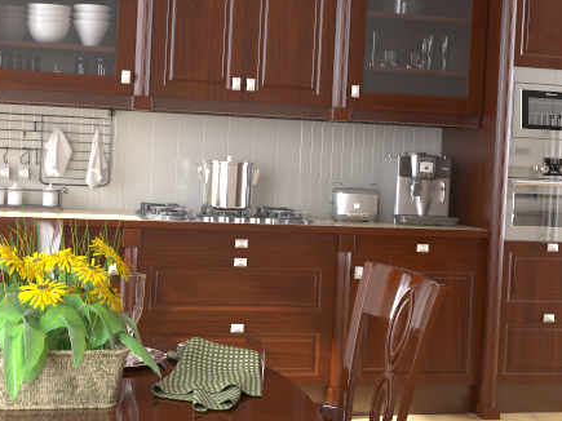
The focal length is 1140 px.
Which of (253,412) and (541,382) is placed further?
(541,382)

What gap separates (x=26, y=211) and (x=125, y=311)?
2.88 metres

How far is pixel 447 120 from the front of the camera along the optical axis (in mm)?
5029

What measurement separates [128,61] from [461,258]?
165cm

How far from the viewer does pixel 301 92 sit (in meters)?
4.84

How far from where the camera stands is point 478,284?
196 inches

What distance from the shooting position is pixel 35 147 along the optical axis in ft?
16.5

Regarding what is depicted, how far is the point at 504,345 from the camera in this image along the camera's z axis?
5023mm

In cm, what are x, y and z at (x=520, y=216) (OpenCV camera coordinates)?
(105, 2, 501)

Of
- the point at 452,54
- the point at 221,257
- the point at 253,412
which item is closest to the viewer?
the point at 253,412

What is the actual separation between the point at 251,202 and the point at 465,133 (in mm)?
1069

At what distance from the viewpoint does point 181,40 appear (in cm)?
468

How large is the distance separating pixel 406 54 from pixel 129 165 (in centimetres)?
133

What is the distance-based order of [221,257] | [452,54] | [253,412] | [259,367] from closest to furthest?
[253,412]
[259,367]
[221,257]
[452,54]

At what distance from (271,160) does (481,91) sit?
1.01 m

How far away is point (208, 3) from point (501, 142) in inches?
54.3

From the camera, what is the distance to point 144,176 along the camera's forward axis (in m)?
5.15

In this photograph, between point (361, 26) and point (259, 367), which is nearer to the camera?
point (259, 367)

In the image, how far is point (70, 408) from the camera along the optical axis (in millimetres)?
1612

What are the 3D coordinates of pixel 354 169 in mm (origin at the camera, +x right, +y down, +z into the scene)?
(349, -194, 5399)

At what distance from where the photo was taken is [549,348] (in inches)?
200

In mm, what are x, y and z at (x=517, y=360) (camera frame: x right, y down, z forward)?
(1042, 662, 5046)

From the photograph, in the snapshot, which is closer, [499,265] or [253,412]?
[253,412]
